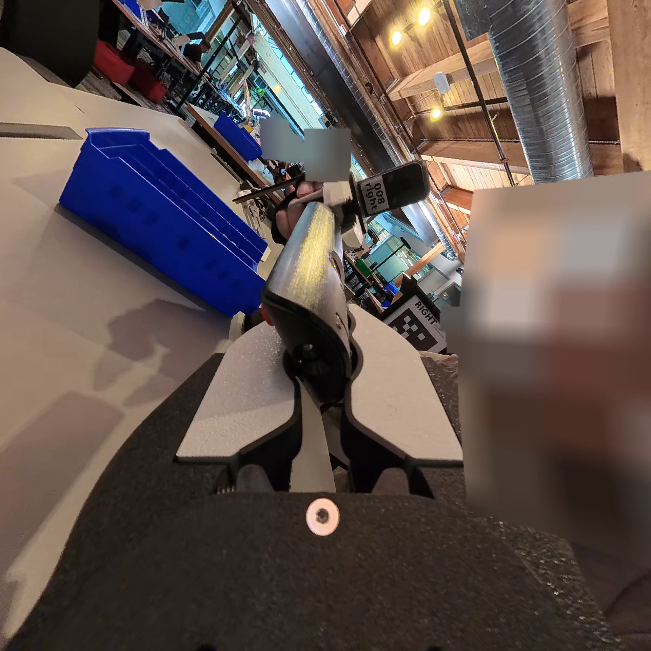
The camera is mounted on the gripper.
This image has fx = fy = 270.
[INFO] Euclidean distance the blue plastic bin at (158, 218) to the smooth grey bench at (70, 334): 19.2 cm
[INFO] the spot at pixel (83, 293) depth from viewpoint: 28.9 cm
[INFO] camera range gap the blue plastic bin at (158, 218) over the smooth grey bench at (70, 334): 11.6 cm
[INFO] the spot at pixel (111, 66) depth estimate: 311.5 cm
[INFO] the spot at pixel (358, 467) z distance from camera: 7.5 cm
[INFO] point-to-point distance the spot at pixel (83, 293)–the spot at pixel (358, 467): 34.8 cm
